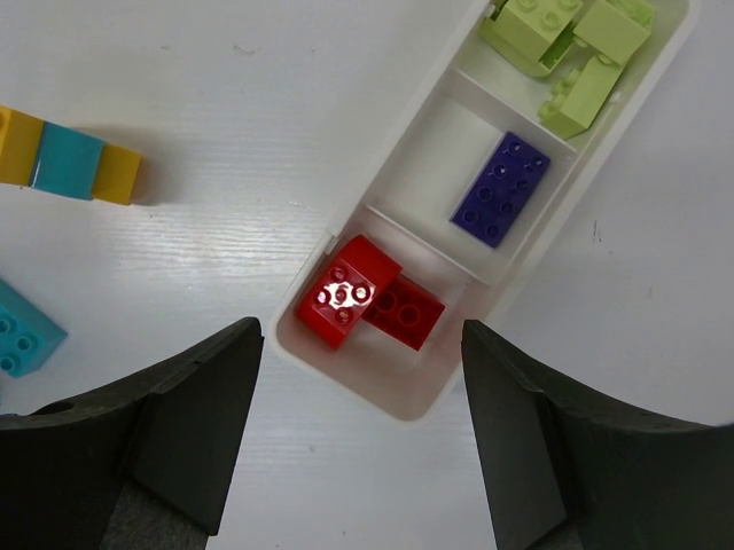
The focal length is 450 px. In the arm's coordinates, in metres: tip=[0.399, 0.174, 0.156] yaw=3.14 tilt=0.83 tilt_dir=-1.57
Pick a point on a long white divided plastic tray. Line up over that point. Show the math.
Long white divided plastic tray: pixel (473, 97)
Where the gripper would land: (368, 299)
Gap right in the image ≈ 0.059 m
Gap up in the image ≈ 0.114 m
Image right, in the arm's axes = (cos(yaw), sin(yaw)) = (cos(3.14), sin(3.14)) = (-1.000, 0.002)
Image up, in the arm's axes = (-sin(yaw), cos(yaw)) = (-0.002, -1.000)
Move = gap right · image right + gap up · image up = 0.059 · (-1.000, 0.002) + 0.114 · (-0.002, -1.000) = (-0.059, -0.114) m
Goal = tip + move = (0.399, 0.174) + (-0.059, -0.114) = (0.340, 0.060) m
Distance to move = √((-0.059)² + (-0.114)²) = 0.128 m
Lined up before moving (within 0.02 m)? 0.128 ≥ 0.02, so no
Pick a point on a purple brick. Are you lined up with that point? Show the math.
Purple brick: pixel (516, 169)
Where the gripper would land: (368, 299)
Gap right in the image ≈ 0.087 m
Gap up in the image ≈ 0.075 m
Image right, in the arm's axes = (cos(yaw), sin(yaw)) = (cos(3.14), sin(3.14)) = (-1.000, 0.002)
Image up, in the arm's axes = (-sin(yaw), cos(yaw)) = (-0.002, -1.000)
Move = gap right · image right + gap up · image up = 0.087 · (-1.000, 0.002) + 0.075 · (-0.002, -1.000) = (-0.087, -0.075) m
Goal = tip + move = (0.399, 0.174) + (-0.087, -0.075) = (0.312, 0.099) m
Distance to move = √((-0.087)² + (-0.075)²) = 0.115 m
Lined up (within 0.02 m)? 0.115 ≥ 0.02, so no
